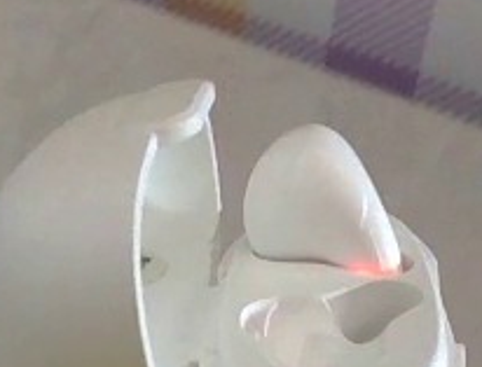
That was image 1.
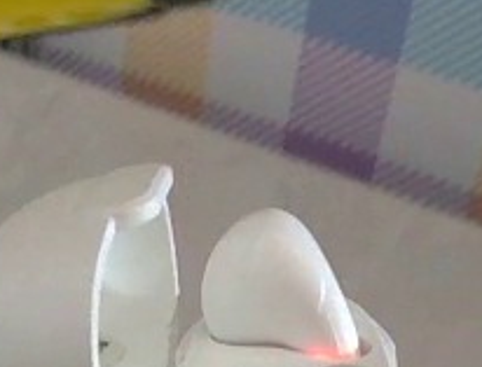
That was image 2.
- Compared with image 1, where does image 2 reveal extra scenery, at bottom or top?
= top
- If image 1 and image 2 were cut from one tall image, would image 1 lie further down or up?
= down
